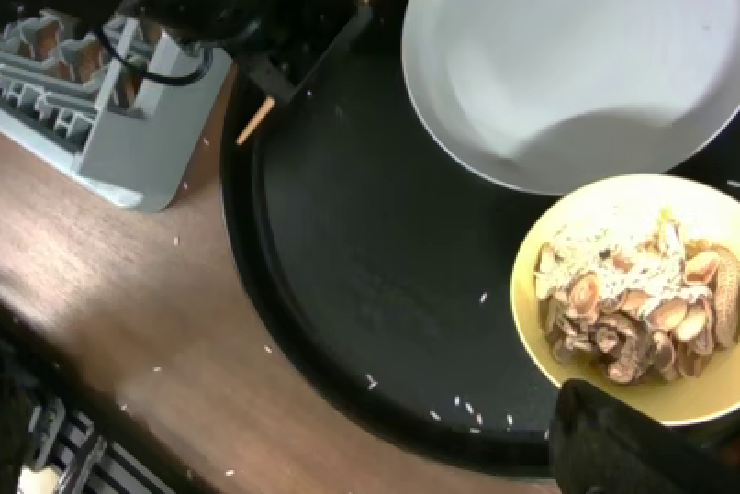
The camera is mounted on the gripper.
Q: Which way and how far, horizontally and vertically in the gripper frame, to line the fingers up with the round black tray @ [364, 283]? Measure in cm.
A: 5 to the right, 15 down
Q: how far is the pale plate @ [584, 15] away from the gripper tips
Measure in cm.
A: 33
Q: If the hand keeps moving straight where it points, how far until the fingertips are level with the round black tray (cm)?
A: 26
